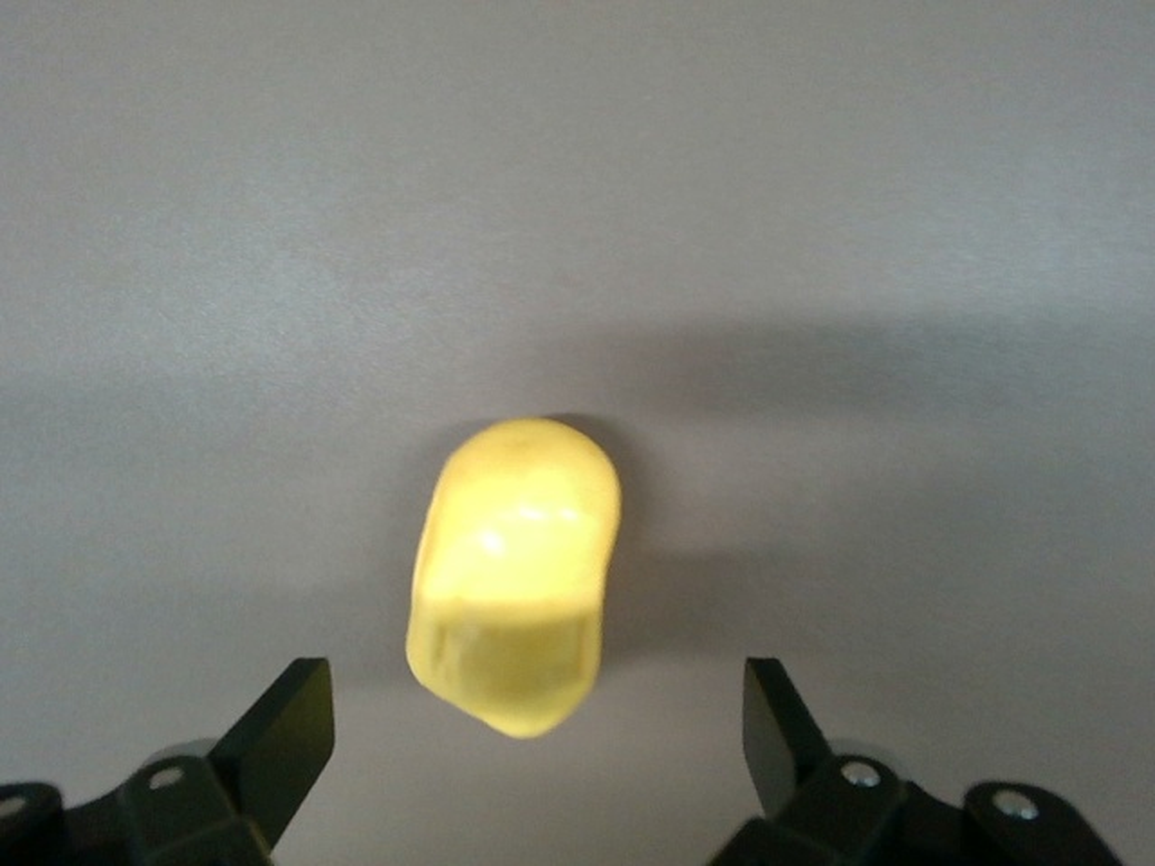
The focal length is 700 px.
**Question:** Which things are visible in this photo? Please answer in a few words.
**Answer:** Yellow object, grey surface, black gripper fingers

**Question:** From this photo, how wide is the object at pixel (518, 569)?
**Answer:** around 54 millimetres

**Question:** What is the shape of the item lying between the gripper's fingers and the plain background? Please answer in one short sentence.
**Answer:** It is elongated, with a rounded top and a blunt, tapered bottom.

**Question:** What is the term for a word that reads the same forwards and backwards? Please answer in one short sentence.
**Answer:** Such a word is called a palindrome.

**Question:** How long is the object at pixel (518, 569) at its longest point?
**Answer:** around 85 millimetres

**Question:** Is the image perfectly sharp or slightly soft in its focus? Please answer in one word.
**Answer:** Soft

